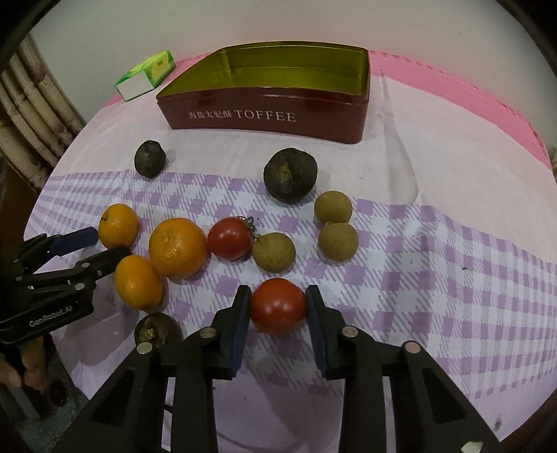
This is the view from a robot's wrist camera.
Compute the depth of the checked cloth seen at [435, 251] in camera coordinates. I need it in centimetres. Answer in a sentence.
From the viewpoint of this photo, the checked cloth seen at [435, 251] is 11.7 cm away.
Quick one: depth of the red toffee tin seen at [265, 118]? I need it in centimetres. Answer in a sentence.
The camera sees the red toffee tin seen at [265, 118] at a depth of 17.6 cm.
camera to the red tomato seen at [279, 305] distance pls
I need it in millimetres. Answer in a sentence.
The red tomato seen at [279, 305] has a depth from the camera of 104 mm.
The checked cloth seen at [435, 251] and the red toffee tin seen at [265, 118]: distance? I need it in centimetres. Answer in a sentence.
distance from the checked cloth seen at [435, 251] to the red toffee tin seen at [265, 118] is roughly 17.7 cm
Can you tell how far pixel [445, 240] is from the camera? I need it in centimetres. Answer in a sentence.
Seen from the camera, pixel [445, 240] lies at a depth of 12.1 cm.
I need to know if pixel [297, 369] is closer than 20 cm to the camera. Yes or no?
yes
